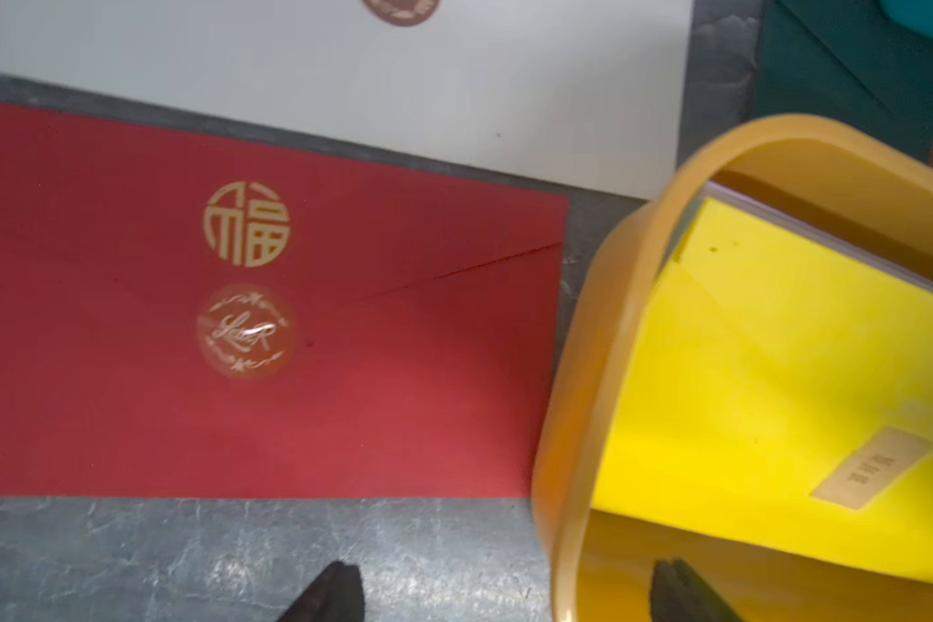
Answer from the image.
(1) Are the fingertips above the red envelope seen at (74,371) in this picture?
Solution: No.
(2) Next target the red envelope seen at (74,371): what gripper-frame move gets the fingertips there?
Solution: My fingers reach the red envelope once I move 133 mm left, 13 mm up and 56 mm forward.
